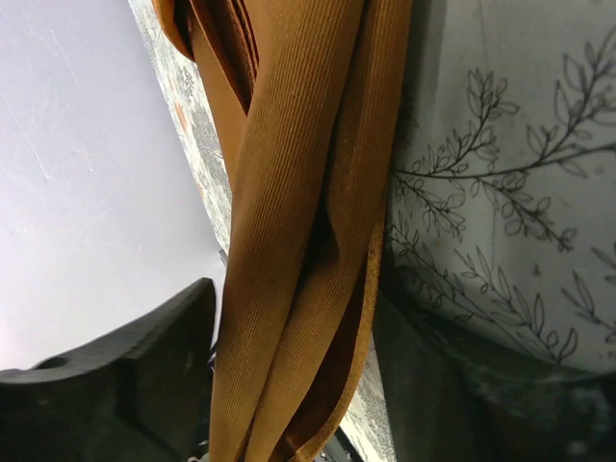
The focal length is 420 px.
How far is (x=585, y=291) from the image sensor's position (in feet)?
0.24

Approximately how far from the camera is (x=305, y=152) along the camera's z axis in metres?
0.10

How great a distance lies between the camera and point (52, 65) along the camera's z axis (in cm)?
59.1

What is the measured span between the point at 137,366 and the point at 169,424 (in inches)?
1.03

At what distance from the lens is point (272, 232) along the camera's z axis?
0.10 metres

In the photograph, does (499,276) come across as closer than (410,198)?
Yes

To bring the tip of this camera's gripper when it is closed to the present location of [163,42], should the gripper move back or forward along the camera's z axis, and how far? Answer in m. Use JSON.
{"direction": "forward", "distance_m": 0.273}

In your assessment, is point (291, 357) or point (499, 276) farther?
point (291, 357)

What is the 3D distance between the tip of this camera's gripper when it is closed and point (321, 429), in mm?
64

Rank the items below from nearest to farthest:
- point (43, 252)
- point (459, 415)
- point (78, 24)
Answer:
point (459, 415) < point (78, 24) < point (43, 252)

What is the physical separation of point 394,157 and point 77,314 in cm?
75.3

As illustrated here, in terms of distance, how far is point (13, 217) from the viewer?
62.7 cm

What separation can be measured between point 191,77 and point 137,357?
0.32m

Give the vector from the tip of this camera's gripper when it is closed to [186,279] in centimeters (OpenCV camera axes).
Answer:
(-22.5, 7.2, 62.9)

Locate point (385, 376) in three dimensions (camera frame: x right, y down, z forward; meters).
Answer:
(0.022, 0.042, 0.121)

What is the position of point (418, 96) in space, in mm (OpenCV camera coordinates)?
(24, -30, 93)

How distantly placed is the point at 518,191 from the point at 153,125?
0.68 metres

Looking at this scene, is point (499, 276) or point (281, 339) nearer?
point (499, 276)

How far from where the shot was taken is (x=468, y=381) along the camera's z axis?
64 millimetres

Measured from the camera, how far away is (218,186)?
447 millimetres

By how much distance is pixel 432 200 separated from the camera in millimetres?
103

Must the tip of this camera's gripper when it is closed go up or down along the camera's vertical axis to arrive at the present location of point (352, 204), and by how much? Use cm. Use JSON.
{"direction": "up", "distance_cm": 2.7}

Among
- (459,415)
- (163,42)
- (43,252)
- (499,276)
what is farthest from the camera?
(43,252)

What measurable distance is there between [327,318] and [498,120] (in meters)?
0.07

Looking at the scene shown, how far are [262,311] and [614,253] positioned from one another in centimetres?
8.0

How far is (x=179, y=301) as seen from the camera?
11.6 cm

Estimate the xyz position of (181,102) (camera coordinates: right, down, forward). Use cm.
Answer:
(-14.3, -14.4, 46.4)
